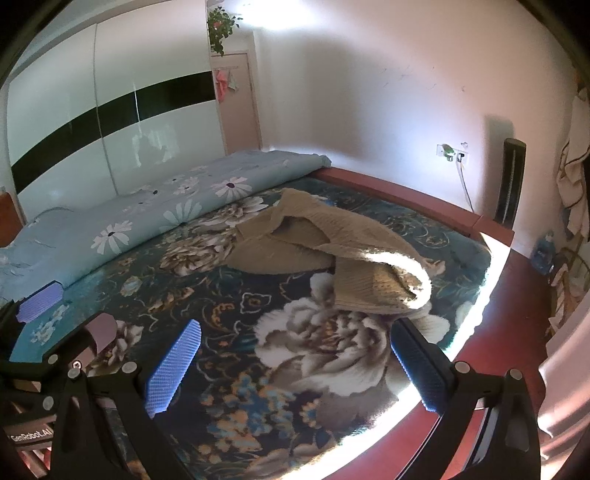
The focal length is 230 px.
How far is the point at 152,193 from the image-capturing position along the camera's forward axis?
1033mm

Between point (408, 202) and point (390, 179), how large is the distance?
133.2 cm

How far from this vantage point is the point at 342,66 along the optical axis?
4.887 ft

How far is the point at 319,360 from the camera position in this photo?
26.1 cm

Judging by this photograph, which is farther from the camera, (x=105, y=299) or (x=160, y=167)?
(x=160, y=167)

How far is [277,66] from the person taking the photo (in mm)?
2168

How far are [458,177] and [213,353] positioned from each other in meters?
1.666

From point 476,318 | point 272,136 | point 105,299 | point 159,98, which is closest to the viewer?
point 476,318

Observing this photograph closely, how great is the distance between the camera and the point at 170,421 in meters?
0.193

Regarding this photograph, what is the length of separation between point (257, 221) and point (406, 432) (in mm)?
531

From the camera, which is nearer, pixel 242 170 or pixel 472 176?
pixel 242 170

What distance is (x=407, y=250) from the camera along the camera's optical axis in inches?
12.89

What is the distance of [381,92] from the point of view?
135.2 cm

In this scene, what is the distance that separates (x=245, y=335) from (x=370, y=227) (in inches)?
9.96

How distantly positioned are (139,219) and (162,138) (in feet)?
4.116

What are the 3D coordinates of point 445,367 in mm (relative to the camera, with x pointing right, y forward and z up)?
(58, 65, -44)

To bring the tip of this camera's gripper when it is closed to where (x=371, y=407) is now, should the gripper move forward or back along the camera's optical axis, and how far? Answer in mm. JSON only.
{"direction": "forward", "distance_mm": 75}

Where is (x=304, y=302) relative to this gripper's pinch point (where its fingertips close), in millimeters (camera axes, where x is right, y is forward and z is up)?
(15, 215, -38)

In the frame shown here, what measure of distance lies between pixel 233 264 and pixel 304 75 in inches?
97.81

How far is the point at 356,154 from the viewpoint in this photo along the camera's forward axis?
1.914m

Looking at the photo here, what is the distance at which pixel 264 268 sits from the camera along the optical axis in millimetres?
401

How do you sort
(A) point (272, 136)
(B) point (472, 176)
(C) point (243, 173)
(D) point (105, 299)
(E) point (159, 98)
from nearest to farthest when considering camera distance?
1. (D) point (105, 299)
2. (C) point (243, 173)
3. (B) point (472, 176)
4. (E) point (159, 98)
5. (A) point (272, 136)

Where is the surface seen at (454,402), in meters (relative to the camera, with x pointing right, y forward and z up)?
(0.051, 0.046, -0.047)

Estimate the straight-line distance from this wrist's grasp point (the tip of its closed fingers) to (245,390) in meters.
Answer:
0.176

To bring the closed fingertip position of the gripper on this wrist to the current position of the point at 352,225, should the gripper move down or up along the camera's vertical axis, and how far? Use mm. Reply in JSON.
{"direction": "up", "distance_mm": 80}

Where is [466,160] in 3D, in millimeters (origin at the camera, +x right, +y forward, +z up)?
(1141, 1075, 612)
